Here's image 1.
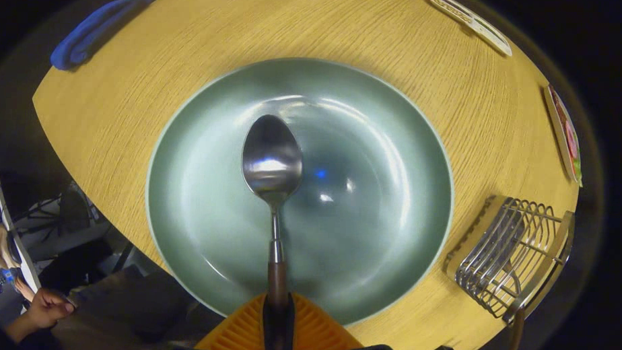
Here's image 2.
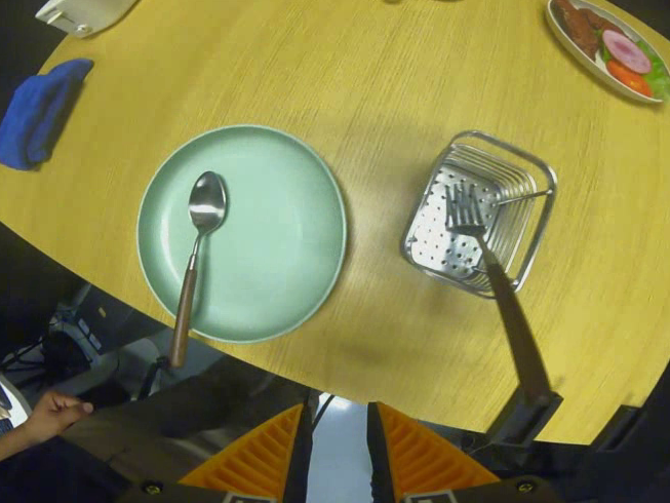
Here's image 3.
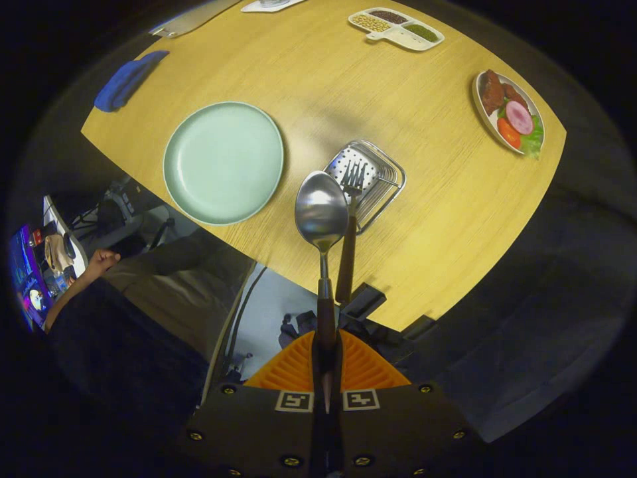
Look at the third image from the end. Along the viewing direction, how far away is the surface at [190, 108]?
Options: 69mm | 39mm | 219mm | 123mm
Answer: 123mm
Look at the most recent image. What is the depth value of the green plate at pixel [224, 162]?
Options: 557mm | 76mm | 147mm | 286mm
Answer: 286mm
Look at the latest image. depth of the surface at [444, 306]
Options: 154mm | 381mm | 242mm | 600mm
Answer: 381mm
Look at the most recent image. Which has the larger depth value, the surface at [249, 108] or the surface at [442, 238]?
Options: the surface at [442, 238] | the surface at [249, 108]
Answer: the surface at [442, 238]
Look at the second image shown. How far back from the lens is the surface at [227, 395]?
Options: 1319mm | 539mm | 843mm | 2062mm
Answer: 539mm
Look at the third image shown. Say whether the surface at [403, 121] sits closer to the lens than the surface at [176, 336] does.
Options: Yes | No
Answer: Yes
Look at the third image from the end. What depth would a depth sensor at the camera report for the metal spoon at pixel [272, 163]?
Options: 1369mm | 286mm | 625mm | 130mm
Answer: 130mm
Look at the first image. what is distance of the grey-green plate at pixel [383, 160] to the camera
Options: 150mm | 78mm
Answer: 150mm
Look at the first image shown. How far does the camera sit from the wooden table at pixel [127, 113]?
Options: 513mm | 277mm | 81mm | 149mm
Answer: 149mm
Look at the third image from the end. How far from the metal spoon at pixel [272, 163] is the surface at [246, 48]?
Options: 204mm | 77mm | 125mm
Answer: 125mm
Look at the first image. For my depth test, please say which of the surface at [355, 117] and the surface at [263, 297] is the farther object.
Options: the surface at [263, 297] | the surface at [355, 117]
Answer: the surface at [355, 117]
